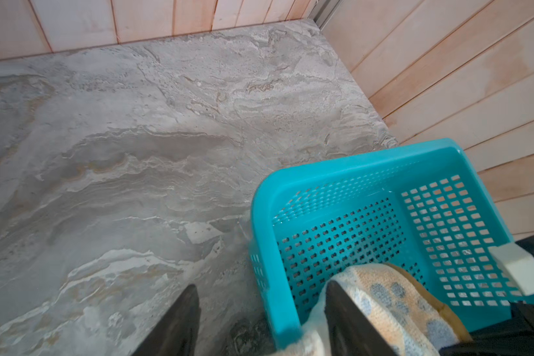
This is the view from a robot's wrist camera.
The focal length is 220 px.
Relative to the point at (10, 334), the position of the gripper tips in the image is higher.
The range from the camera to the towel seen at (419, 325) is 21.9 cm.
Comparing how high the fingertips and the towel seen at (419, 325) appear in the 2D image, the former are higher.
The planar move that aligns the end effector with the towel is 16.0 cm right and 14.1 cm down.
